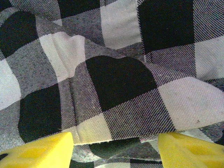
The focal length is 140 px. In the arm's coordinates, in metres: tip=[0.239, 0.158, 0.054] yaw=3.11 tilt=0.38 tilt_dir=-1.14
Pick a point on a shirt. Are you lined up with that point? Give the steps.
Shirt: at (115, 87)
Going straight down, the gripper lands at: (115, 137)
Error right in the image: about 0.000 m
Error up in the image: about 0.033 m
Image right, in the arm's axes = (cos(yaw), sin(yaw)) = (cos(3.11), sin(3.11)) = (-1.000, 0.032)
Image up, in the arm's axes = (-sin(yaw), cos(yaw)) = (-0.032, -1.000)
Move = error right * image right + error up * image up = 0.000 * (-1.000, 0.032) + 0.033 * (-0.032, -1.000) = (-0.001, -0.033) m
New position = tip + move = (0.239, 0.158) + (-0.001, -0.033) = (0.238, 0.125) m
Length of the move = sqrt((-0.001)^2 + (-0.033)^2) = 0.033 m
Lined up (within 0.02 m)? 0.033 >= 0.02, so no
